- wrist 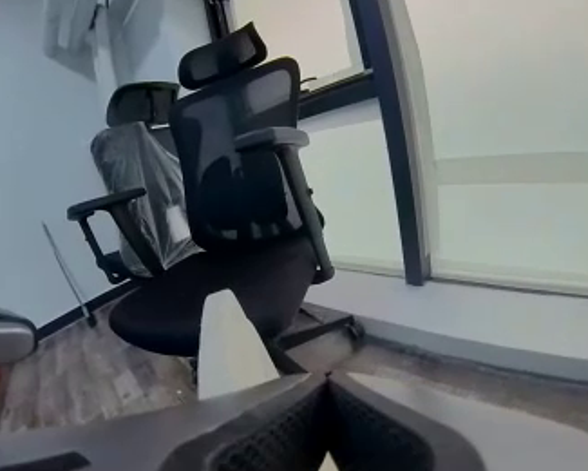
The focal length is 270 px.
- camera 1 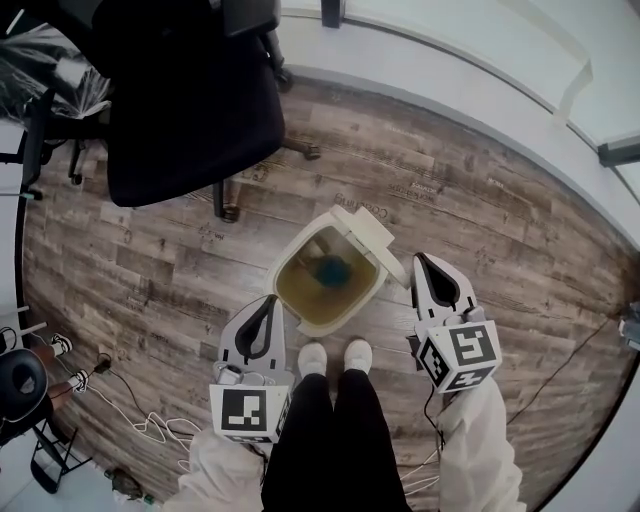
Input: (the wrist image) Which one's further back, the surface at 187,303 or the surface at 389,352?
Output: The surface at 389,352, I'd say.
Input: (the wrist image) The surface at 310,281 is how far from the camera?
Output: Depth: 24.6 inches.
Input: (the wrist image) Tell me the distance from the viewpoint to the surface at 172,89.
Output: The depth is 41.3 inches.
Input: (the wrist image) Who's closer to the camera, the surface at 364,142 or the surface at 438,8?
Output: I'd say the surface at 438,8.
